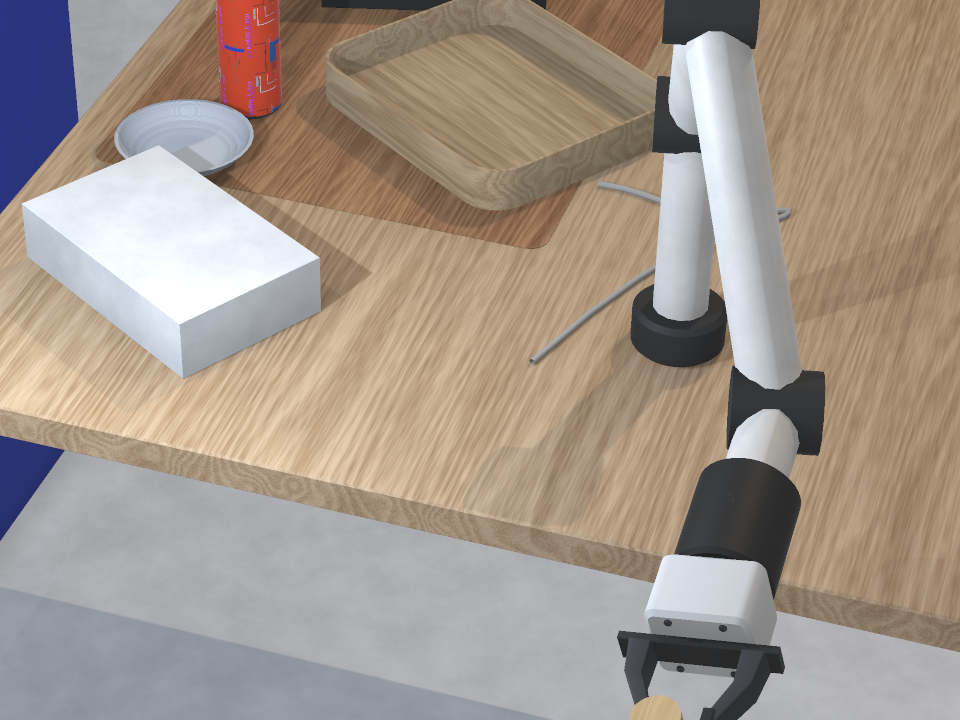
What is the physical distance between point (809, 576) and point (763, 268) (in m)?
0.23

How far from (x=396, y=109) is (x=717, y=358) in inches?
16.61

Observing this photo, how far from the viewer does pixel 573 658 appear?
2723mm

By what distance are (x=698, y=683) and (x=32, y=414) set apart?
3.555 feet

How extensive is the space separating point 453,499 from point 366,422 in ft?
0.35

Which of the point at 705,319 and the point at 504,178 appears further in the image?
the point at 504,178

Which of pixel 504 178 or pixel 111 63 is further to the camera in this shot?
pixel 111 63

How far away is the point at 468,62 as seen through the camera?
2217mm

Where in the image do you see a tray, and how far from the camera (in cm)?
(494,99), 216.9 cm

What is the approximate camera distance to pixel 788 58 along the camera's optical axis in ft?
7.35

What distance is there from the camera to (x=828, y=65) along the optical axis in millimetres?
2233

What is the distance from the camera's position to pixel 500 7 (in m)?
2.26

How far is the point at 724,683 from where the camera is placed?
2697 millimetres

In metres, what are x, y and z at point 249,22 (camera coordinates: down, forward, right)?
(-0.279, 2.079, -0.191)

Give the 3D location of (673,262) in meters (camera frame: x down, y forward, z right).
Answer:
(-0.071, 1.836, 0.141)

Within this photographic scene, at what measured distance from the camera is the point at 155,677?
2687mm

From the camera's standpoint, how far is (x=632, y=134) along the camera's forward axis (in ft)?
6.85

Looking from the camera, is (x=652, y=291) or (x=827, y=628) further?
(x=827, y=628)

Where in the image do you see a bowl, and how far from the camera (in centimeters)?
(188, 133), 211.3 centimeters
